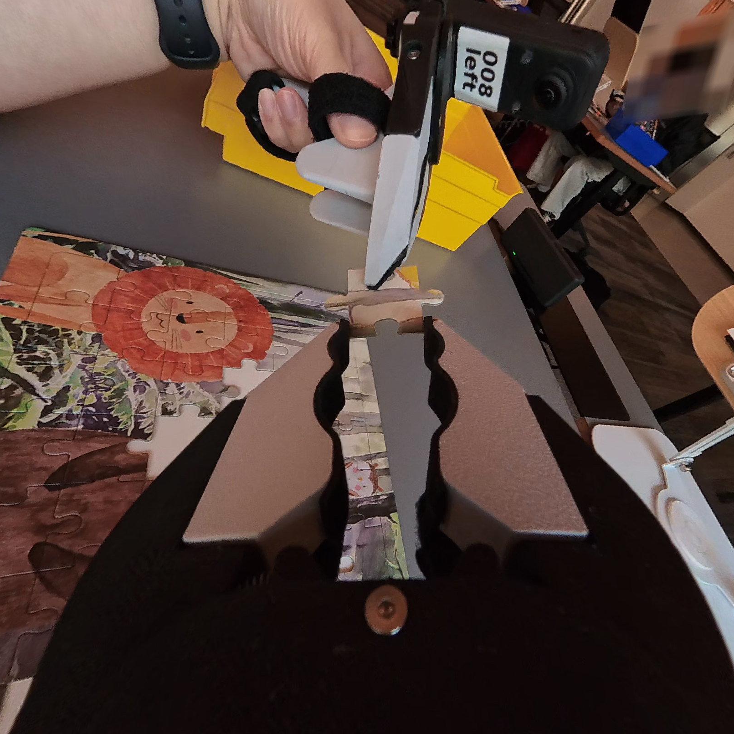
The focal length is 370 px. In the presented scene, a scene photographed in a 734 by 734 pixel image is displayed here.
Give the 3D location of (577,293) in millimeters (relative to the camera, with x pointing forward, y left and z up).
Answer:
(549, -332, 115)

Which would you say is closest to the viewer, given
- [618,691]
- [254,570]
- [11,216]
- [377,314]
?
[618,691]

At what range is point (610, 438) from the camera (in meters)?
0.379

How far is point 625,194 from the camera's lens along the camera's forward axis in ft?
7.861

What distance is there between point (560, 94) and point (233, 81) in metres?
0.237

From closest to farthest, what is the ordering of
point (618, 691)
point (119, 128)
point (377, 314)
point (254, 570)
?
1. point (618, 691)
2. point (254, 570)
3. point (377, 314)
4. point (119, 128)

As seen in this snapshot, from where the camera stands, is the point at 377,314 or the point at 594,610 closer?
the point at 594,610

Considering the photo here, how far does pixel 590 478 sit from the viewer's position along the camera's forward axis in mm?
71

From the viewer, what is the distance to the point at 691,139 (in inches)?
81.35

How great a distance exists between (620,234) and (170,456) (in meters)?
4.768

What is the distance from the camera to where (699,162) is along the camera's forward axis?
4499mm

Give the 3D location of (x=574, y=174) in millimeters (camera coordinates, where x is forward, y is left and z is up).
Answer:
(2201, -1320, 1222)

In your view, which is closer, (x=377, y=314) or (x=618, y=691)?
(x=618, y=691)

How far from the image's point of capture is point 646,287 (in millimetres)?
3159

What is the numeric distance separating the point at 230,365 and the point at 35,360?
0.090 meters

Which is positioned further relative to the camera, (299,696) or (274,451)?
(274,451)

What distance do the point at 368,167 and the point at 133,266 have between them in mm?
173

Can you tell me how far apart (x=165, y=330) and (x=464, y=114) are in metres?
0.478

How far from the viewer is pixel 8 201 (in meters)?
0.232

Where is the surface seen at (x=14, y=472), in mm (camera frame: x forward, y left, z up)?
(171, 151, -45)

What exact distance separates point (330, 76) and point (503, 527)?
0.190 metres

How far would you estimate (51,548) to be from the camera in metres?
0.164

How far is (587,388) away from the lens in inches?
16.42
